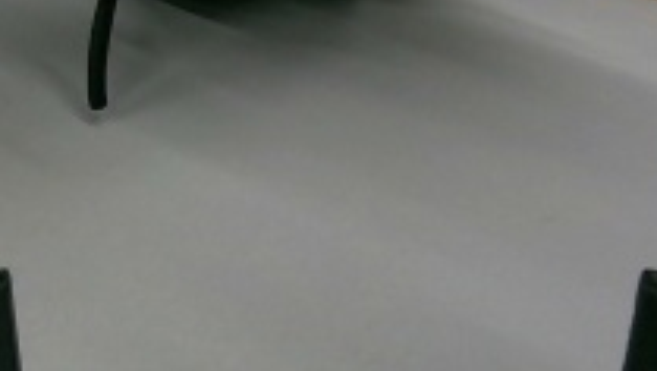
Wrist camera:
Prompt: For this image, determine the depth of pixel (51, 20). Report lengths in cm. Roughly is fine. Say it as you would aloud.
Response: twenty-nine centimetres

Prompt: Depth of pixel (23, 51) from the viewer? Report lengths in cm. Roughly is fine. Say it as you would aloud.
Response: twenty-seven centimetres

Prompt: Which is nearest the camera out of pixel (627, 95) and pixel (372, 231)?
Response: pixel (372, 231)

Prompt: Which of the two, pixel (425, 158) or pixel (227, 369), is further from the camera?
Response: pixel (425, 158)

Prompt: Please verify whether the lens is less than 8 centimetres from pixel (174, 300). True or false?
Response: false

